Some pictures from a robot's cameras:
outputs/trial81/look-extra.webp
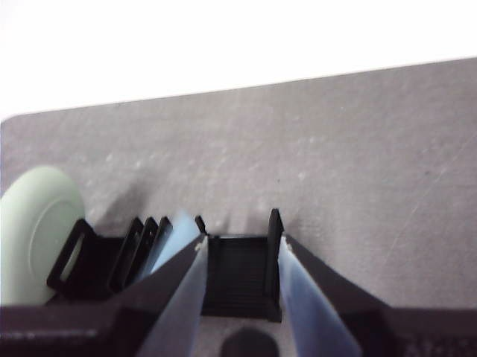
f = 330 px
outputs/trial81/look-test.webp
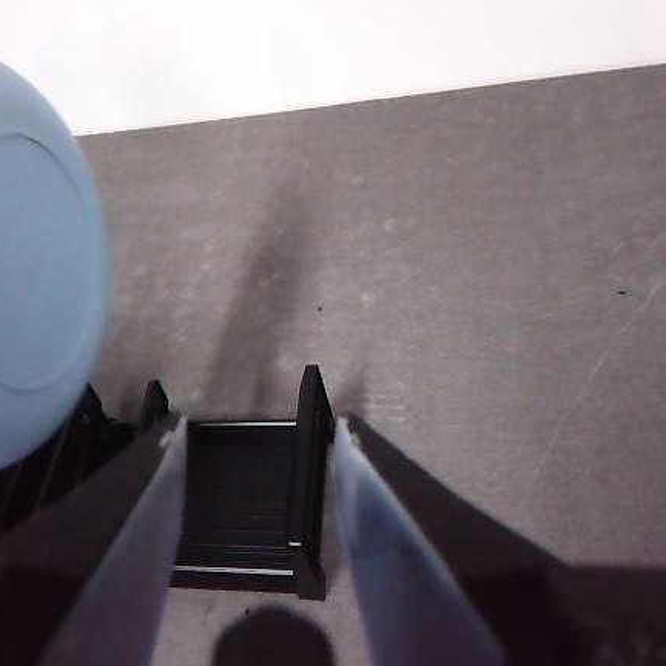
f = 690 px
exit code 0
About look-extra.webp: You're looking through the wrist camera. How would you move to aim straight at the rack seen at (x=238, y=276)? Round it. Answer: Jog 1 cm left and 22 cm down.
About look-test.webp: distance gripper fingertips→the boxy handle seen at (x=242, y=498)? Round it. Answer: The gap is 35 cm.
